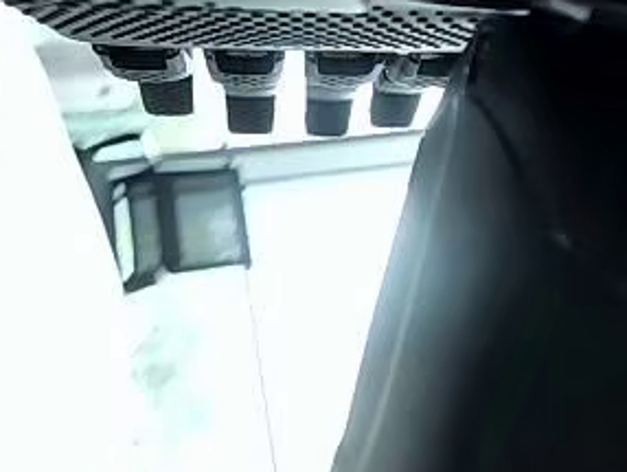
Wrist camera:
Seen from the camera, which is farther off, pixel <540, 347> or pixel <327, 16>?
pixel <327, 16>

How long would a straight line from pixel <540, 347> to pixel <533, 387> be (inches)?
~0.1 in

Estimate how far from the lens pixel <538, 273> is. Measure in inches.
~1.9 in

Depth estimate for pixel <9, 453>, please. Measure in inches.
~23.3 in

